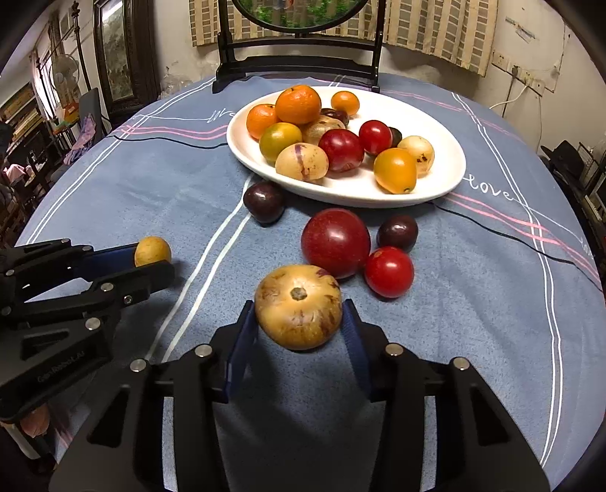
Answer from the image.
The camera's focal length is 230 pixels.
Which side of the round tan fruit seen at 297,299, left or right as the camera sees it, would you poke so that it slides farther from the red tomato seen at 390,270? right
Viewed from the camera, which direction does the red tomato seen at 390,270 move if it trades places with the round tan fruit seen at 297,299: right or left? left
